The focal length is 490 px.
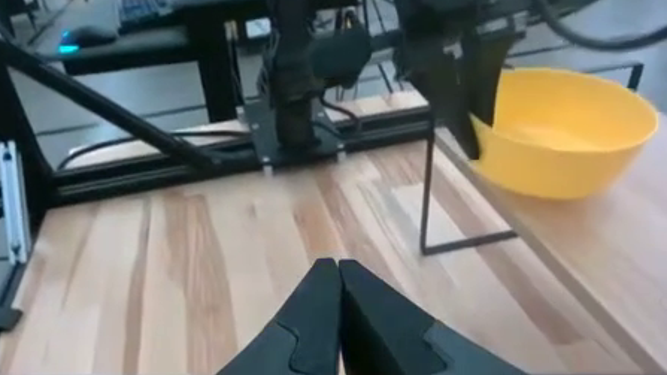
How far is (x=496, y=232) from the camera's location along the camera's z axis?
0.555 metres

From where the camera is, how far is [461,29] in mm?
312

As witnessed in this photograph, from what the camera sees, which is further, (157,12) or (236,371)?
(157,12)

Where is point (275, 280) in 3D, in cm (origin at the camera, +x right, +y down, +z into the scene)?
(-6.2, 9.7, 50.3)

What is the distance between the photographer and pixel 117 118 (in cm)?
60.0

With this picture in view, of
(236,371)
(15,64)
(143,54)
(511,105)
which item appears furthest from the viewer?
(143,54)

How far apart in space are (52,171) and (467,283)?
0.567 m

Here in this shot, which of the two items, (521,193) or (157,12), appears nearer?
(521,193)

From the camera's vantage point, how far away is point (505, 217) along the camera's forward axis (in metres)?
0.354

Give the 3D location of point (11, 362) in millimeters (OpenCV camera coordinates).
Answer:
(-301, 163, 422)

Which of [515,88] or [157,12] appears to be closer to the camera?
[515,88]

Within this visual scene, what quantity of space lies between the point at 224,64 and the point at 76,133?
77.90 inches

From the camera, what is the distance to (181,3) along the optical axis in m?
1.039

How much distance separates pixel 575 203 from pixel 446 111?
0.368 ft

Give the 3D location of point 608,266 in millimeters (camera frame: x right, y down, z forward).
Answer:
(160, 46, 297)

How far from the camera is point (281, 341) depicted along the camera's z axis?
0.220 feet

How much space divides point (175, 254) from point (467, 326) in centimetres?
32.1

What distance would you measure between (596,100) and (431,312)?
22.5cm

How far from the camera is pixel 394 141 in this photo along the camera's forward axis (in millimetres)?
733

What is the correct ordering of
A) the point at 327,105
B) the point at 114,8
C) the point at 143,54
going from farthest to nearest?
1. the point at 114,8
2. the point at 143,54
3. the point at 327,105

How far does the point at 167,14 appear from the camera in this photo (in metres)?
1.111

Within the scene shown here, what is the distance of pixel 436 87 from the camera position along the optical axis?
31.7cm

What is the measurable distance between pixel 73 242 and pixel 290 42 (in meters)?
0.365
